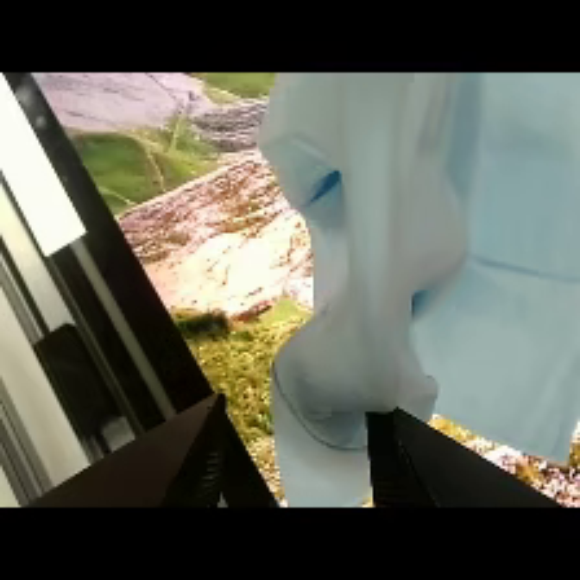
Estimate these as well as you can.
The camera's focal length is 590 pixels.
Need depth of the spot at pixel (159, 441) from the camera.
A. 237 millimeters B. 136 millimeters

B.

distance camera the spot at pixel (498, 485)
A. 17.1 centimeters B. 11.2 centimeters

B.

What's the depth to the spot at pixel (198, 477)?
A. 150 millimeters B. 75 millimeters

A.

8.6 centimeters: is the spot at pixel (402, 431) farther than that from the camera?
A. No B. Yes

B.

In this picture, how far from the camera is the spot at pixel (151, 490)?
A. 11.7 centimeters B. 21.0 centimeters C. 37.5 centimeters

A.

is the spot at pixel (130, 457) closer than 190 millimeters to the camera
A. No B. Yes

B.

